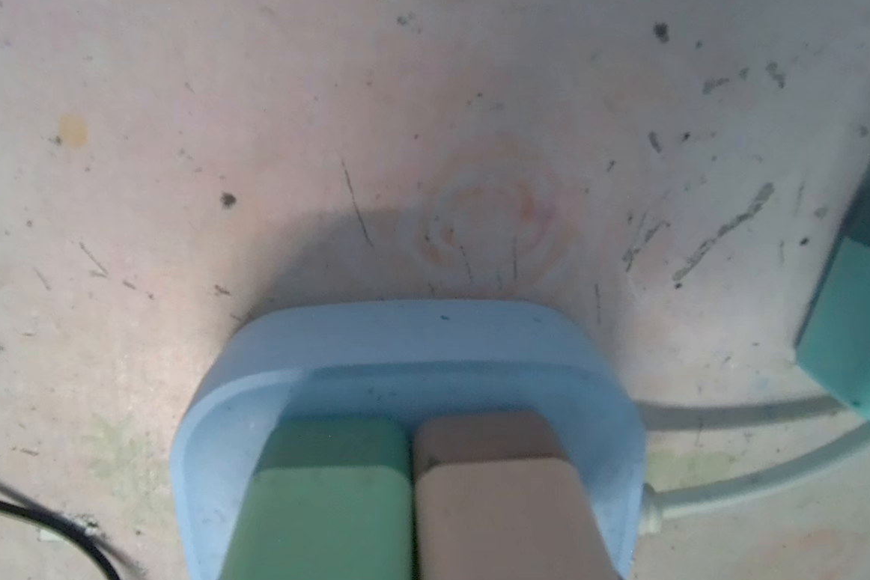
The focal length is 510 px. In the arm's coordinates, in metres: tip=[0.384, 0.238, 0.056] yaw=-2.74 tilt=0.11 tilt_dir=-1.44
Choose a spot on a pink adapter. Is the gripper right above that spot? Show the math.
Pink adapter: pixel (505, 551)
Where the gripper would land: (404, 427)
Offset right in the image ≈ 0.012 m
Offset up in the image ≈ 0.024 m, ignoring height (the point only appears below the landing spot because of the viewpoint)
Image right, in the arm's axes = (cos(yaw), sin(yaw)) = (cos(-2.74), sin(-2.74)) = (-0.920, -0.391)
Image up, in the arm's axes = (-sin(yaw), cos(yaw)) = (0.391, -0.920)
Move = offset right × image right + offset up × image up = 0.012 × (-0.920, -0.391) + 0.024 × (0.391, -0.920) = (-0.002, -0.027) m
Goal = tip + move = (0.384, 0.238) + (-0.002, -0.027) = (0.382, 0.211) m
Distance to move = √((-0.002)² + (-0.027)²) = 0.027 m
Lined up (within 0.02 m)? 0.027 ≥ 0.02, so no
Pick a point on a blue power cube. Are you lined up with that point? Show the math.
Blue power cube: pixel (216, 434)
Where the gripper would land: (404, 427)
Offset right in the image ≈ -0.035 m
Offset up in the image ≈ 0.022 m
Image right, in the arm's axes = (cos(yaw), sin(yaw)) = (cos(-2.74), sin(-2.74)) = (-0.920, -0.391)
Image up, in the arm's axes = (-sin(yaw), cos(yaw)) = (0.391, -0.920)
Move = offset right × image right + offset up × image up = -0.035 × (-0.920, -0.391) + 0.022 × (0.391, -0.920) = (0.041, -0.007) m
Goal = tip + move = (0.384, 0.238) + (0.041, -0.007) = (0.425, 0.231) m
Distance to move = √(0.041² + (-0.007)²) = 0.042 m
Lined up (within 0.02 m)? 0.042 ≥ 0.02, so no
